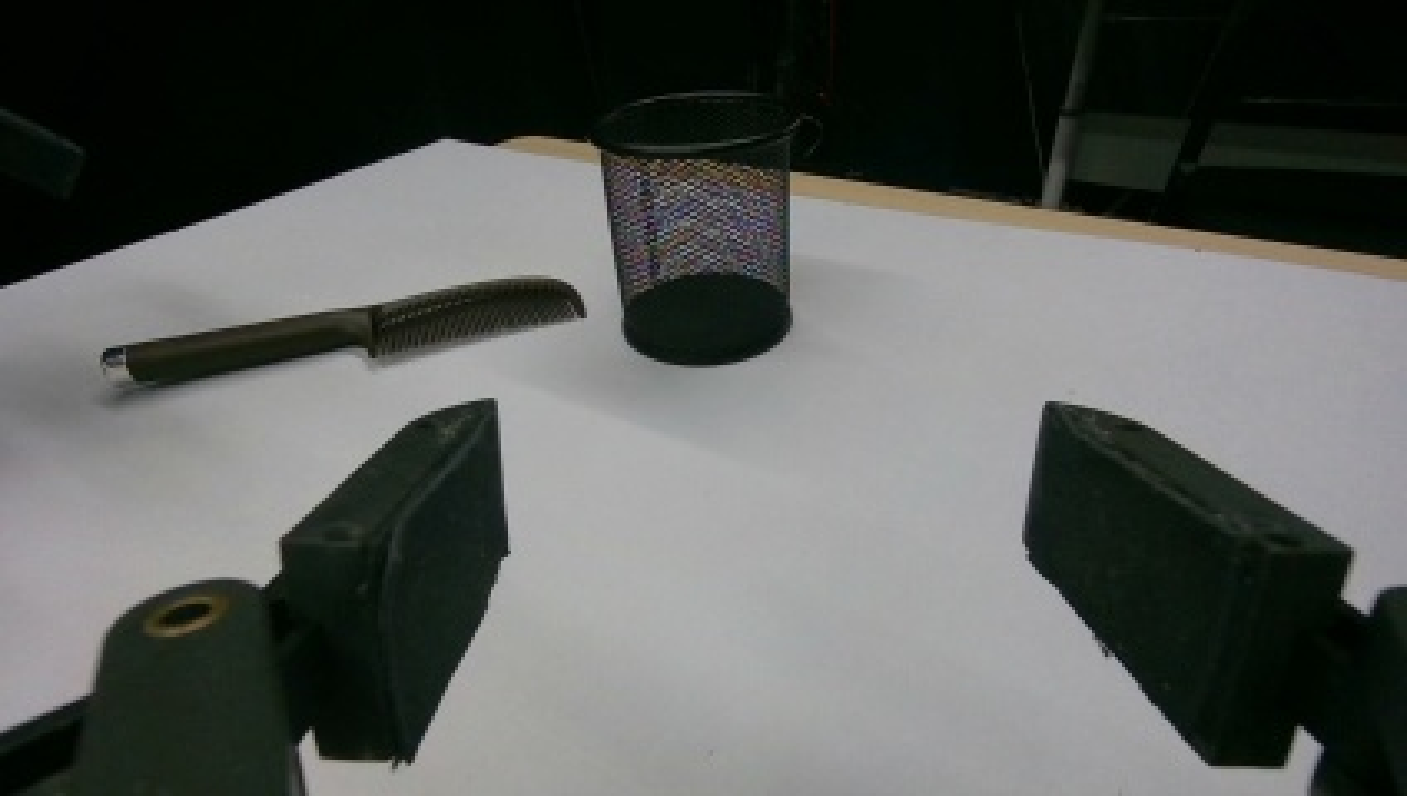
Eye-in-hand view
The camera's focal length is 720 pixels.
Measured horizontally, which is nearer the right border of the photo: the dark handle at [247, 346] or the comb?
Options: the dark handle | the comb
the comb

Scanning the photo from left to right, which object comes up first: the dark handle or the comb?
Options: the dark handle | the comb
the dark handle

